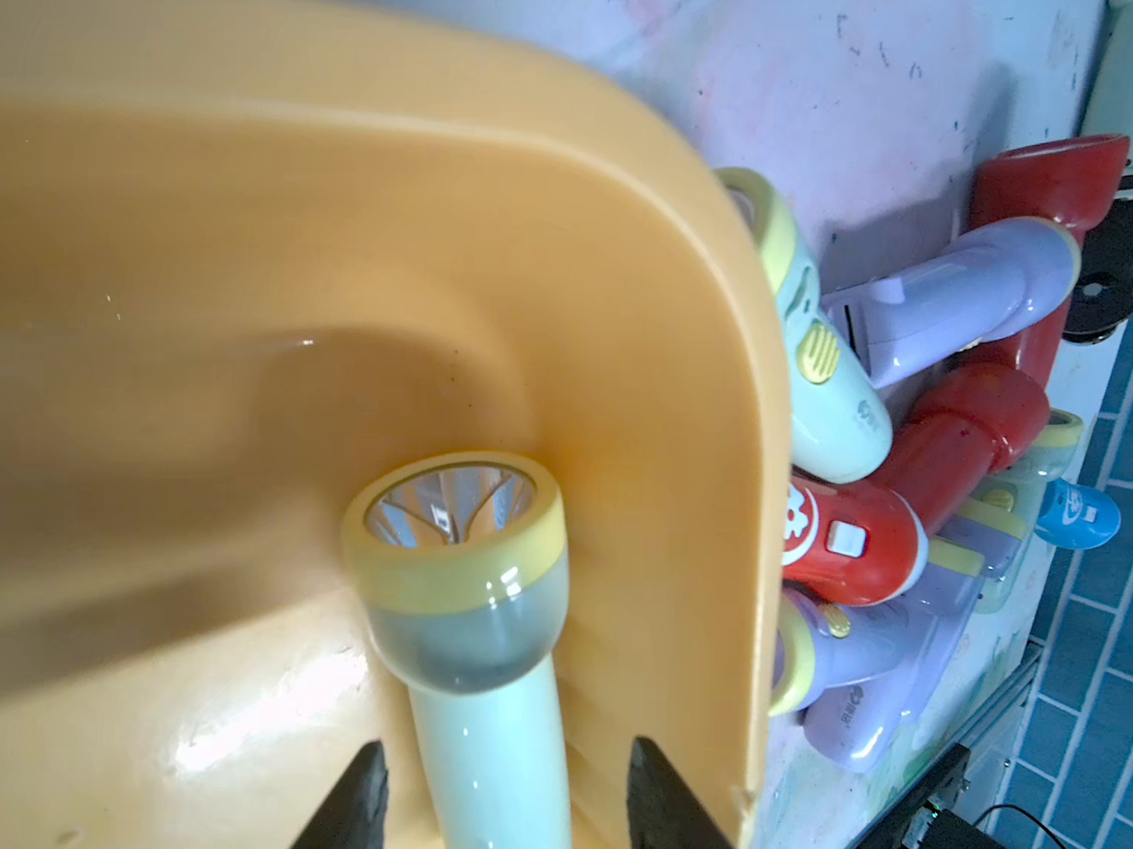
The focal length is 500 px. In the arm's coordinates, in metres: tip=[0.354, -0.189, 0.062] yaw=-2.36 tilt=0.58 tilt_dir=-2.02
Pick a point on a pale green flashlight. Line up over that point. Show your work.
Pale green flashlight: at (492, 726)
Going straight down, the gripper lands at: (413, 618)
Error right in the image ≈ 0.004 m
Error up in the image ≈ -0.006 m
Image right, in the arm's axes = (cos(yaw), sin(yaw)) = (cos(-2.36), sin(-2.36)) = (-0.710, -0.704)
Image up, in the arm's axes = (-sin(yaw), cos(yaw)) = (0.704, -0.710)
Move = error right × image right + error up × image up = 0.004 × (-0.710, -0.704) + (-0.006) × (0.704, -0.710) = (-0.007, 0.001) m
Goal = tip + move = (0.354, -0.189) + (-0.007, 0.001) = (0.347, -0.188) m
Length of the move = √((-0.007)² + 0.001²) = 0.007 m
Lined up before moving (within 0.02 m)? 0.007 < 0.02, so yes
